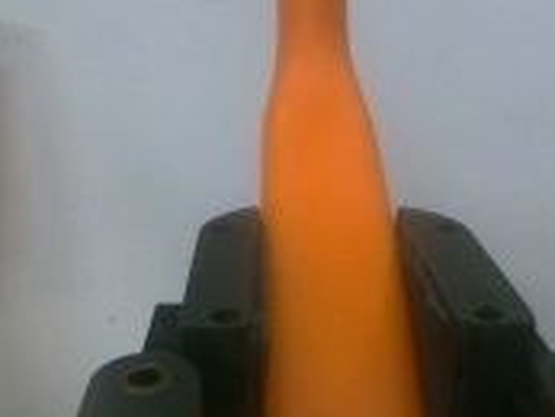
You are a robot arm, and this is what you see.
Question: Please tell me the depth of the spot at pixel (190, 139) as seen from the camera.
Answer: It's 11.0in away.

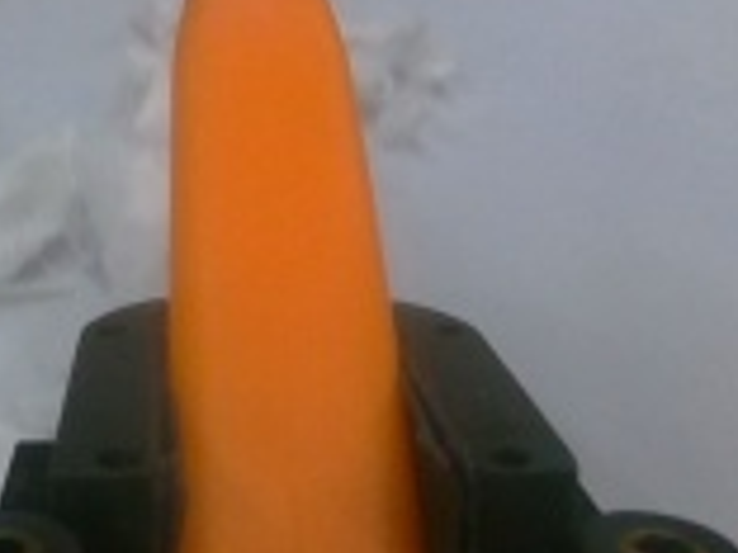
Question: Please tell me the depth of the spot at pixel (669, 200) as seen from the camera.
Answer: It's 10.2in away.

